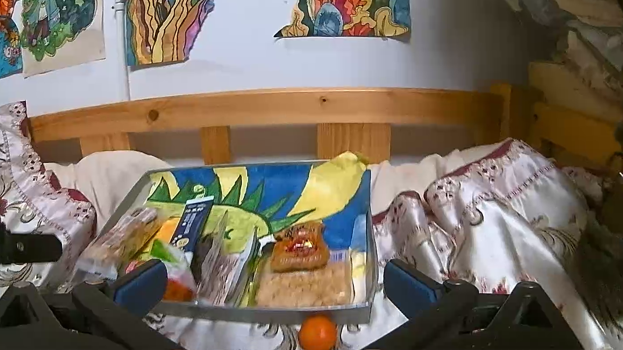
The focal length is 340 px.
Operator: Tell me the width of the orange-brown packet at (300,248) in the real world. Use centimeters. Return JSON.
Robot: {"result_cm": 5.9}
Operator: I'm trying to figure out if the pale cracker bar or the wooden bed rail is closer to the camera. Which? Return JSON.
Robot: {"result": "pale cracker bar"}
Operator: Now find how far the dark blue packet at (193,225) is from the pale cracker bar at (303,289). Use centimeters. Return JSON.
Robot: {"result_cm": 18.4}
Operator: Based on this photo, what's the distance between the wooden bed rail at (271,105) and the shallow metal tray at (271,314) (centimeters)? Return JSON.
Robot: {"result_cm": 32.5}
